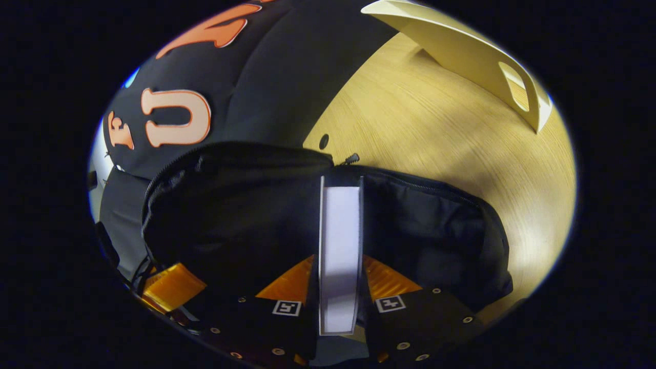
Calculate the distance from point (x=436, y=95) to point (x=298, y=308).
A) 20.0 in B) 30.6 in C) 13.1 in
C
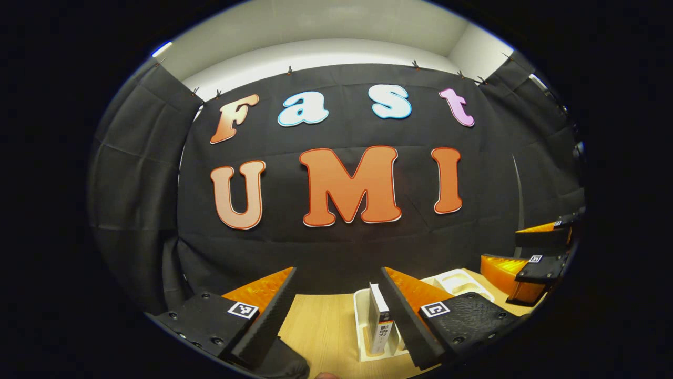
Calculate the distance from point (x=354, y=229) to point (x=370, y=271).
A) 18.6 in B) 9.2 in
B
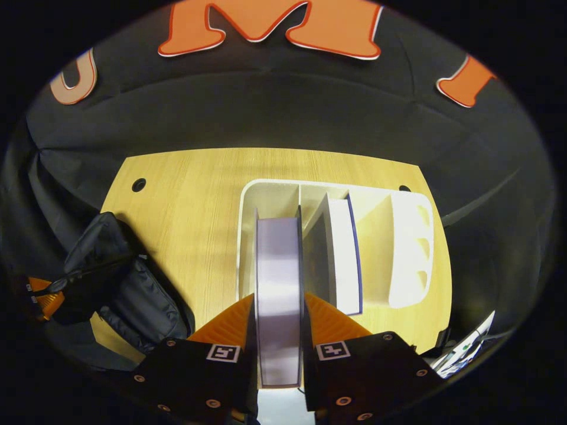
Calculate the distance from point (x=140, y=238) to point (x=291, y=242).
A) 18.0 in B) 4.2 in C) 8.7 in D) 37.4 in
A
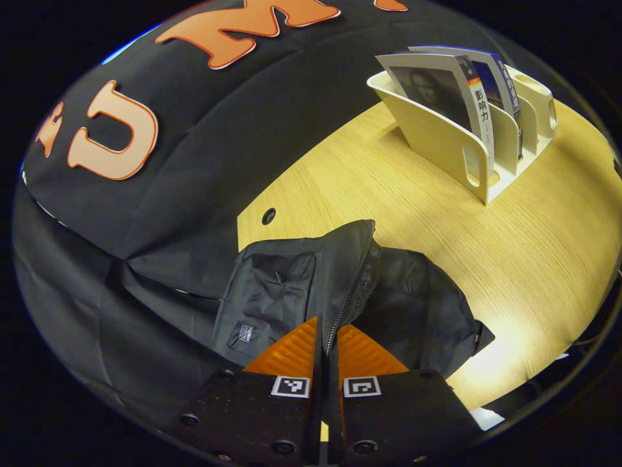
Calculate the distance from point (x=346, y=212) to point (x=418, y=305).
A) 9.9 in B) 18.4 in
A
